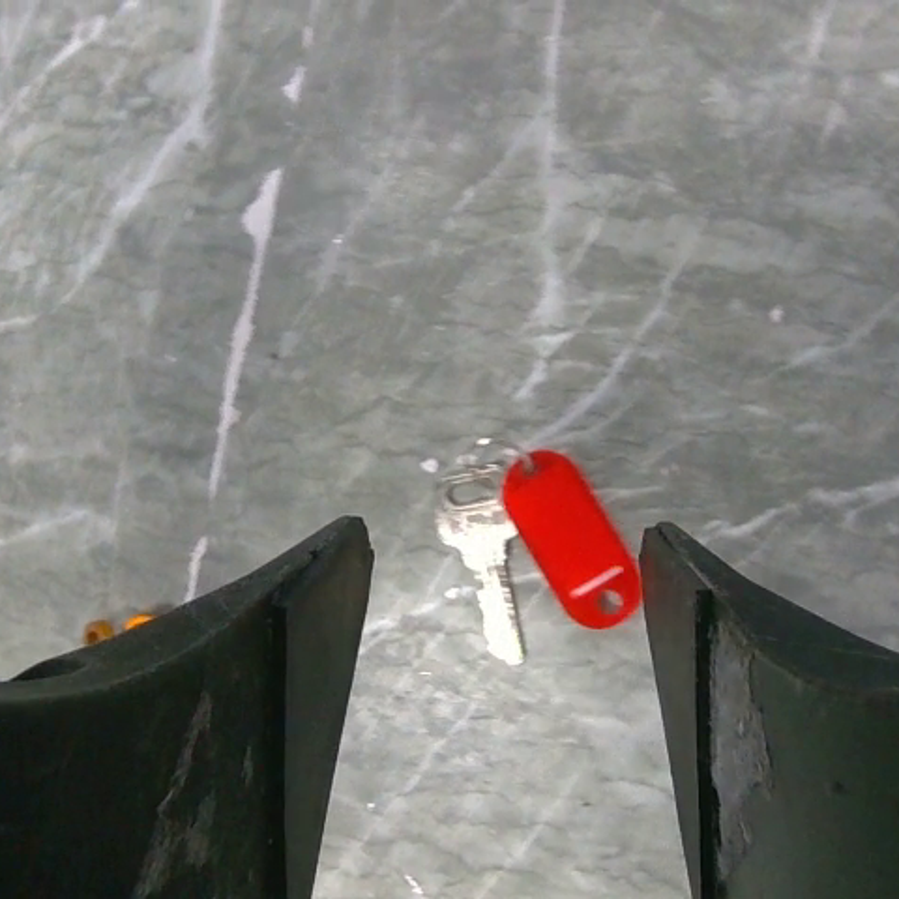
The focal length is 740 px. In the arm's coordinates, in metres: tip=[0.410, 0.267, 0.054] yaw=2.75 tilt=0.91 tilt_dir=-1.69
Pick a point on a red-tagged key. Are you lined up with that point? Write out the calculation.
Red-tagged key: at (559, 515)
Spot straight below the gripper: (570, 509)
Gap right in the image ≈ -0.003 m
Gap up in the image ≈ -0.001 m
Image right, in the arm's axes = (cos(yaw), sin(yaw)) = (cos(2.75), sin(2.75)) = (-0.924, 0.382)
Image up, in the arm's axes = (-sin(yaw), cos(yaw)) = (-0.382, -0.924)
Move = gap right × image right + gap up × image up = -0.003 × (-0.924, 0.382) + (-0.001) × (-0.382, -0.924) = (0.003, 0.000) m
New position = tip + move = (0.410, 0.267) + (0.003, 0.000) = (0.413, 0.267) m
Distance to move = √(0.003² + 0.000²) = 0.003 m
Lined up (within 0.02 m)? 0.003 < 0.02, so yes
